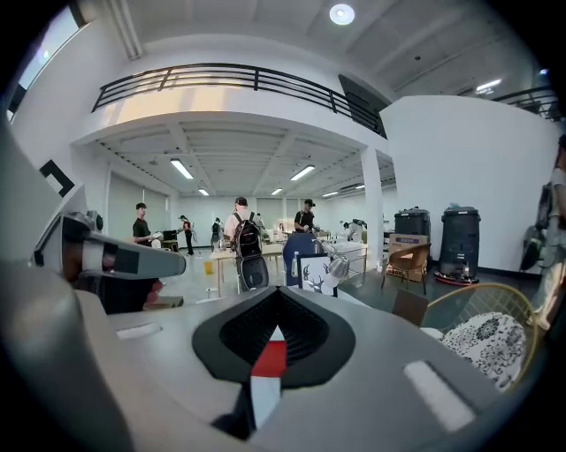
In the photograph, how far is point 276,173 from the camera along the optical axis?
13.445 ft

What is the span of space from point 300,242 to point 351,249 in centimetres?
111.2

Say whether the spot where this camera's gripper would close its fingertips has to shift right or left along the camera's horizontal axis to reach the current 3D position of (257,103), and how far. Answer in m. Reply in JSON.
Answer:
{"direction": "left", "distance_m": 0.305}

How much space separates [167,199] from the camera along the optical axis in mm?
4139

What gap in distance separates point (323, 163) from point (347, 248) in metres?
2.580

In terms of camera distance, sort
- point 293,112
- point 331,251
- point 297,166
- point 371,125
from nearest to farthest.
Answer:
1. point 331,251
2. point 293,112
3. point 371,125
4. point 297,166

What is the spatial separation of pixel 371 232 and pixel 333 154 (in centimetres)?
205.5

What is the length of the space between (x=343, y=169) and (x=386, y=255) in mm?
2595

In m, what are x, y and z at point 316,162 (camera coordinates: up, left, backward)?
(1.648, -0.939, -3.423)

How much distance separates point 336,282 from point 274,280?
229.2 centimetres

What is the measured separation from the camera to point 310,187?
4.658 m

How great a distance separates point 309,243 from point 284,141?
6.537 feet

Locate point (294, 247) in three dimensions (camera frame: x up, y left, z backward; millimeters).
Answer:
(-242, -119, -1289)

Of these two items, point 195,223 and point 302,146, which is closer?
point 302,146

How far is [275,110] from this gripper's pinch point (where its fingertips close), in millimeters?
2056

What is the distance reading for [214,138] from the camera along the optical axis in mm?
2106

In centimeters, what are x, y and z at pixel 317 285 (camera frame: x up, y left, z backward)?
(-24.2, -13.5, -47.8)

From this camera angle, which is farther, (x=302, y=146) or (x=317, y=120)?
(x=302, y=146)

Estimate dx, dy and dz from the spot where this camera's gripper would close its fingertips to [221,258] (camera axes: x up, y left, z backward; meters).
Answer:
(-0.496, 0.926, -1.828)

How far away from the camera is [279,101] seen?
1.474 metres

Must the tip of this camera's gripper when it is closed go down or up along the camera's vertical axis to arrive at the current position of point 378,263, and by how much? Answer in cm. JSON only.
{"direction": "down", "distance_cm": 68.5}

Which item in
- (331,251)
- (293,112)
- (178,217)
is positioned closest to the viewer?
(331,251)

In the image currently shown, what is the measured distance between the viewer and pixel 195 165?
3.006 meters

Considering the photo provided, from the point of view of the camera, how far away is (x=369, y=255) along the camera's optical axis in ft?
7.239

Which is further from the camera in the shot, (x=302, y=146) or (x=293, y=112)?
(x=302, y=146)

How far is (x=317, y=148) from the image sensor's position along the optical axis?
8.921 ft

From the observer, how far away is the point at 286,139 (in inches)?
85.78
